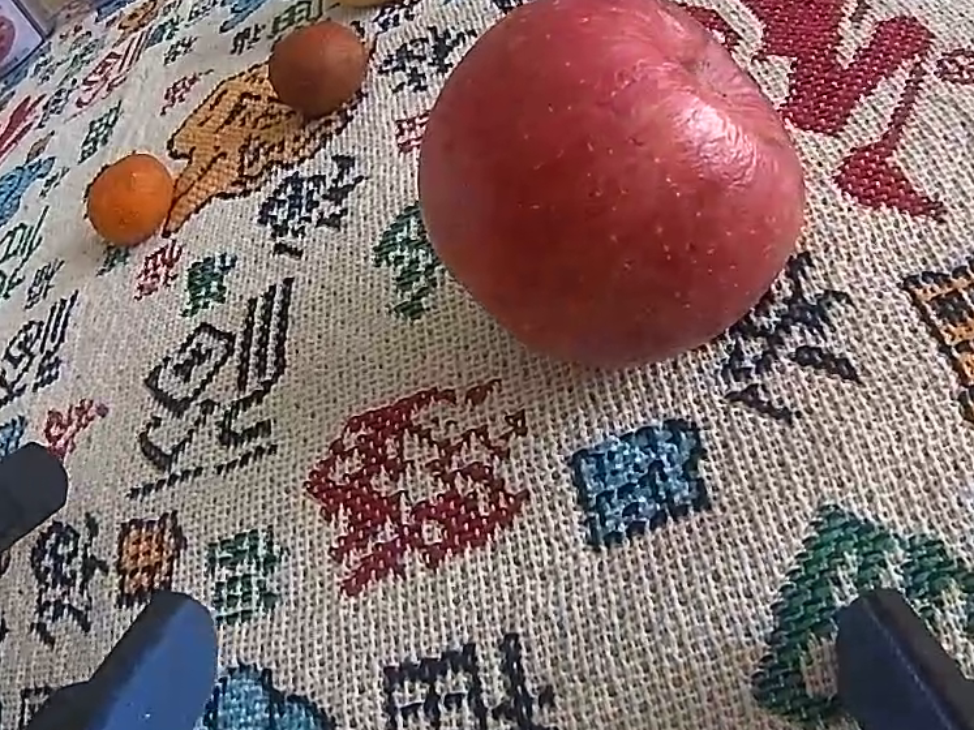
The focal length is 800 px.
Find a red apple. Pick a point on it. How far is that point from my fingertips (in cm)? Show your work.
Where the fingertips would meet: pixel (528, 595), depth ~ 12.9 cm
Red apple: pixel (613, 187), depth ~ 11.2 cm
Ahead = object depth - fingertip depth = 11.2 - 12.9 = -1.7 cm
Right of the fingertips ~ 1.2 cm
Down from the fingertips ~ -6.3 cm
Straight-line distance = sqrt(ahead**2 + right**2 + down**2) = sqrt((-1.7)**2 + 1.2**2 + (-6.3)**2) = 6.6 cm
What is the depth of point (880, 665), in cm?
9.3
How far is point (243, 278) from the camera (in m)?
0.219
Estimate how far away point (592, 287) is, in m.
0.120
